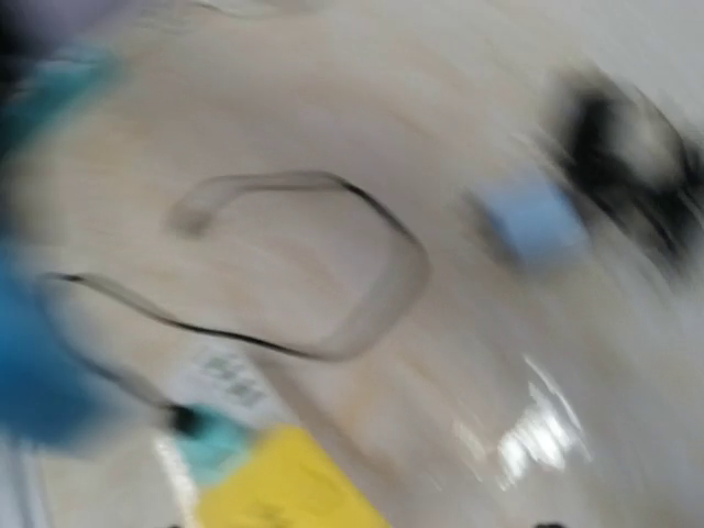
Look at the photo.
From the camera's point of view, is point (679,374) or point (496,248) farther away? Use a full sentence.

Of point (496,248) and point (679,374), the more distant from the viewpoint is point (496,248).

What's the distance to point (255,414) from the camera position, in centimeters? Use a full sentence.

In this image, the depth of point (255,414) is roughly 29.3 cm.

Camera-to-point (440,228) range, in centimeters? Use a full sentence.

From where the picture was taken, point (440,228) is about 34.8 cm away.

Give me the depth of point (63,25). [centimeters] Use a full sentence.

From the viewpoint of this photo, point (63,25) is 61.5 cm away.

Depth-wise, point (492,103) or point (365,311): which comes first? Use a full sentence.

In this photo, of point (492,103) and point (365,311), the one closer to the camera is point (365,311).

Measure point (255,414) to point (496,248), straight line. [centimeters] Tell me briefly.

The Euclidean distance from point (255,414) to point (496,248) measures 17.0 cm.

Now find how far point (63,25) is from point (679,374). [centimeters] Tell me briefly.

Point (679,374) and point (63,25) are 72.0 cm apart.

